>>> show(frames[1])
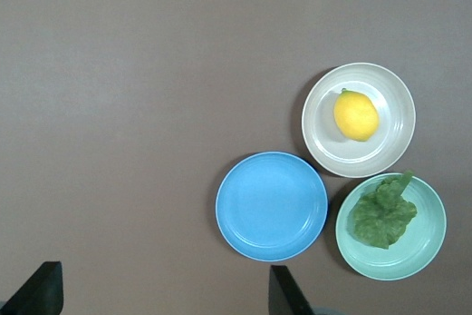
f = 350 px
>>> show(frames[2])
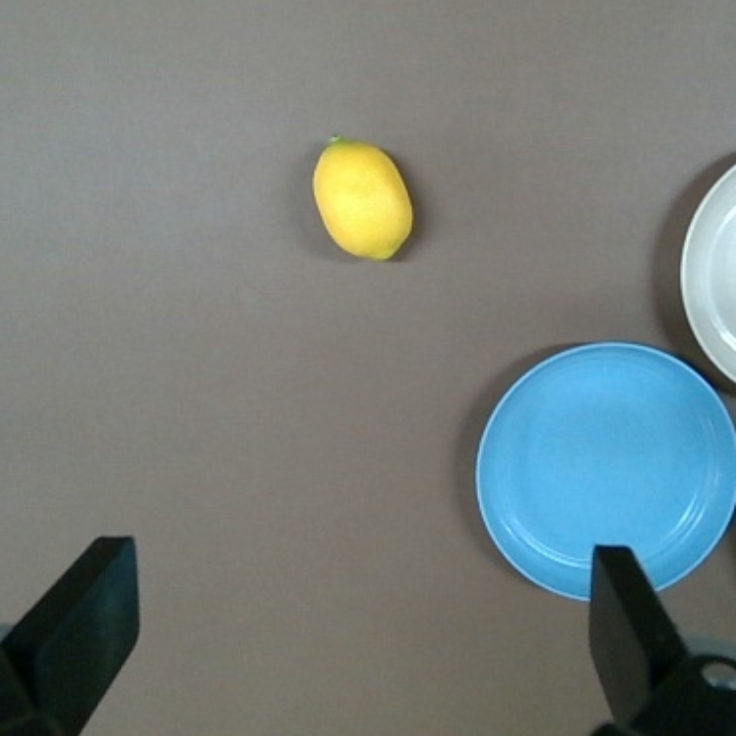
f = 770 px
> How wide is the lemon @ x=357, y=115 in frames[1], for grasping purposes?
Approx. 72 millimeters.
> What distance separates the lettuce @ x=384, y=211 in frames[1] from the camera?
Approx. 626 millimeters.
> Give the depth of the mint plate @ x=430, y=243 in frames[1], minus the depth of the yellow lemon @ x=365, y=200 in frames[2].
123 millimeters.
